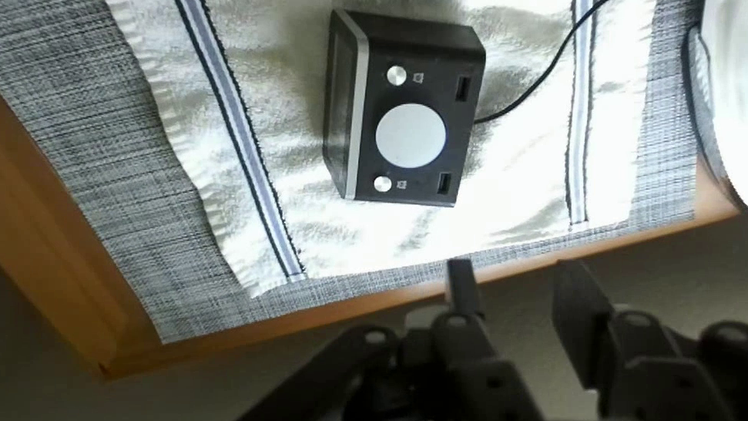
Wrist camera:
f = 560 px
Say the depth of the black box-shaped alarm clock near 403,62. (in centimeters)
About 29.3cm

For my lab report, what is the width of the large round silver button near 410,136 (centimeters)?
About 3.9cm

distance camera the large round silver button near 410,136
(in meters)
About 0.314m

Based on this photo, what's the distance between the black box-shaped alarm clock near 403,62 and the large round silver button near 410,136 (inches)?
About 1.6in

